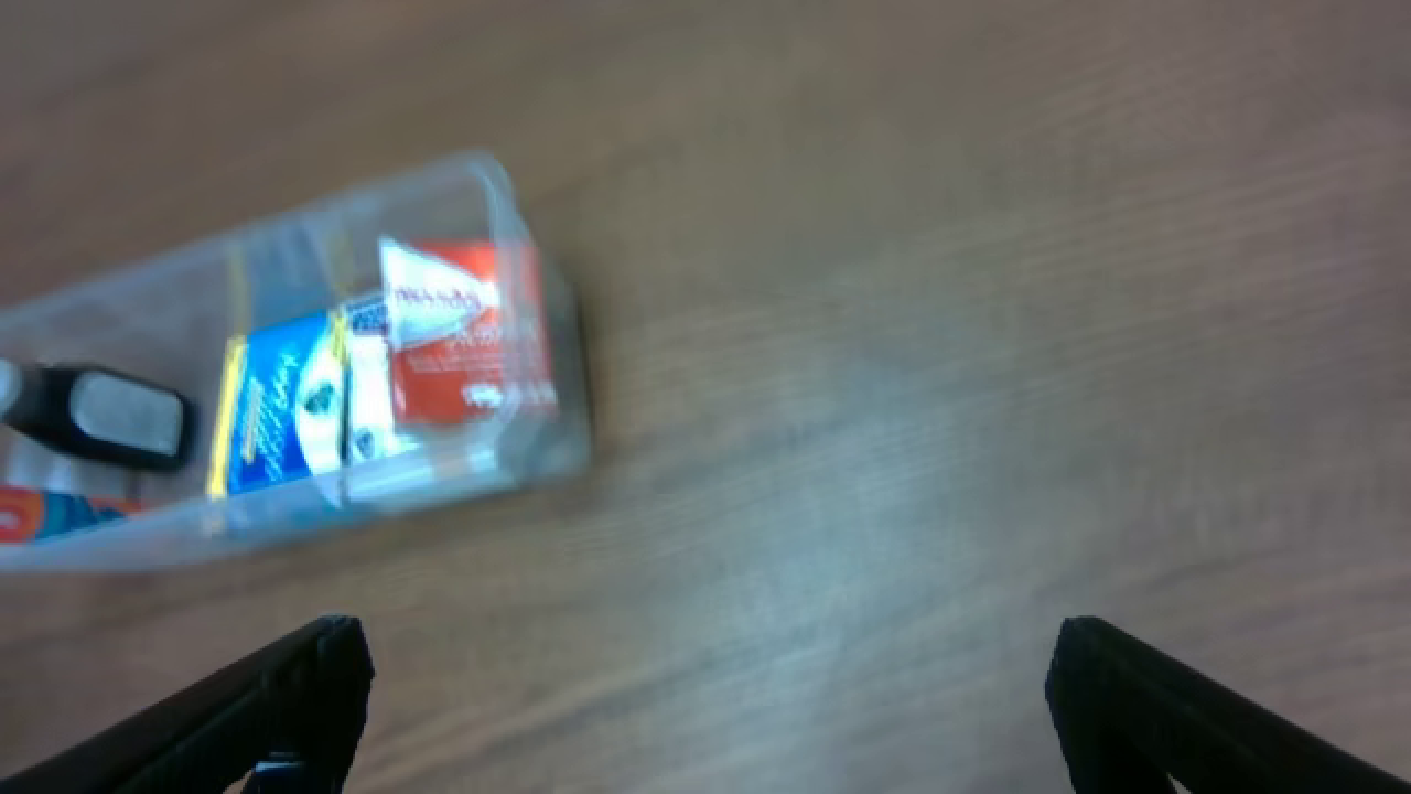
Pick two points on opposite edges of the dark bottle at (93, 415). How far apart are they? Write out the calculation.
Physical size: about 4.9 cm
Edge pixels: (84, 458), (103, 369)
Size in the image = sqrt((103 - 84)^2 + (458 - 369)^2) = 91 px
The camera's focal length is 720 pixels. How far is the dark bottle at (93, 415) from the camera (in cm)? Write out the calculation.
Depth = focal length * physical size / size in the image = 720 * 4.9 / 91 = 38.8 cm
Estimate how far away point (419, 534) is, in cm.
37.8
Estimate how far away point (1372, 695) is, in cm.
25.5
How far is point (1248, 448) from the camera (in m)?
0.288
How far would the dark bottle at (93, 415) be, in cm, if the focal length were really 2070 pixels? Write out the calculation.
Depth = focal length * physical size / size in the image = 2070 * 4.9 / 91 = 111.5 cm
